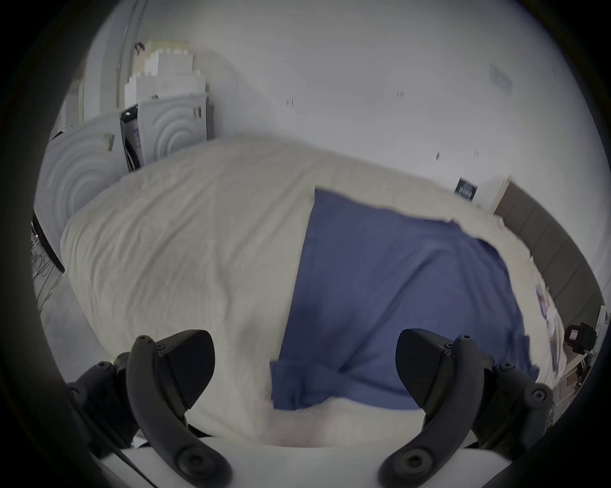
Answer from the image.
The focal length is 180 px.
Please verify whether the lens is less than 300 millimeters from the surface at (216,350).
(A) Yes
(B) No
(A)

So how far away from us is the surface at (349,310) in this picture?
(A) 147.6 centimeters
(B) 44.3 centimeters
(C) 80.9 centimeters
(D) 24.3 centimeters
(D)

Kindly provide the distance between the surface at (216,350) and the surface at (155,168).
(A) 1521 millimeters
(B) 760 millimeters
(B)

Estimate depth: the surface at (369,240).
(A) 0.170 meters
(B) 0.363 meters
(B)

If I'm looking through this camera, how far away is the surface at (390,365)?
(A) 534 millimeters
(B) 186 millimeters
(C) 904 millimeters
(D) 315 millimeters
(B)

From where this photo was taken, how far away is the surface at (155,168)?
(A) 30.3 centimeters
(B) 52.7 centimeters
(B)

